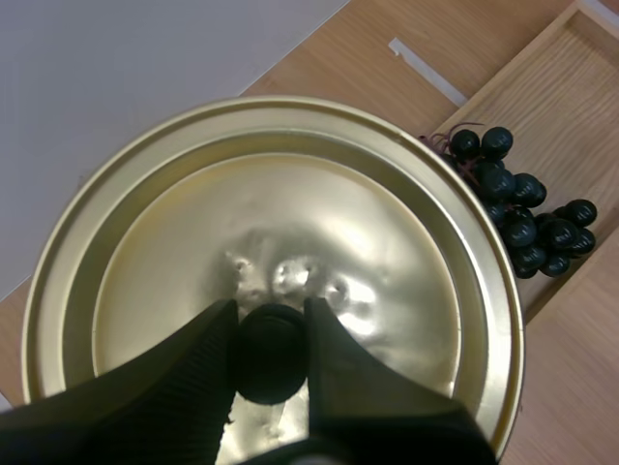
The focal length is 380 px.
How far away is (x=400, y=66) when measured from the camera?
0.345 meters

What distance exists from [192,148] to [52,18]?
1.112 feet

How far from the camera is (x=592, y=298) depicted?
30.1 cm

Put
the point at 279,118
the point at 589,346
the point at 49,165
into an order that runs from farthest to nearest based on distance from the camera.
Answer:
the point at 49,165, the point at 589,346, the point at 279,118

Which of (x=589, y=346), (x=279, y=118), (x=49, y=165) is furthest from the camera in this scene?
(x=49, y=165)

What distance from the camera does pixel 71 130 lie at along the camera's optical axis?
333 millimetres

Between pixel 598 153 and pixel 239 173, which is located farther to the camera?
pixel 598 153

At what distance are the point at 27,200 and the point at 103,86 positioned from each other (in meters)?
0.120

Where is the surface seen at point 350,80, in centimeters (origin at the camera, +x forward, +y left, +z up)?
(34.3, -3.1, 13.7)

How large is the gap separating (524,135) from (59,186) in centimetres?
40.4

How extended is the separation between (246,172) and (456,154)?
0.628ft

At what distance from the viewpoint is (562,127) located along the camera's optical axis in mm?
322

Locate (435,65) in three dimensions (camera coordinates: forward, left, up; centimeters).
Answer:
(34.5, -11.0, 15.3)

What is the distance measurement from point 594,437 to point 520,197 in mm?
194

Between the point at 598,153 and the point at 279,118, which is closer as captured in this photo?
the point at 279,118

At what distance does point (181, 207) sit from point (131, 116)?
235mm

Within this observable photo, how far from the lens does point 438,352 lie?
0.483 feet

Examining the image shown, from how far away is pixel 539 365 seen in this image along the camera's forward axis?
29.2 cm

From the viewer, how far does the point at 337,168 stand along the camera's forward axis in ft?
0.500

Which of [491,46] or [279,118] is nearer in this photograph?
[279,118]

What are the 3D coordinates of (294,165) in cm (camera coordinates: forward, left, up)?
(15.2, 0.9, 2.7)

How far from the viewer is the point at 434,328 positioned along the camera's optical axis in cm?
14.8

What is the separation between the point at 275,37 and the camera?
343 millimetres
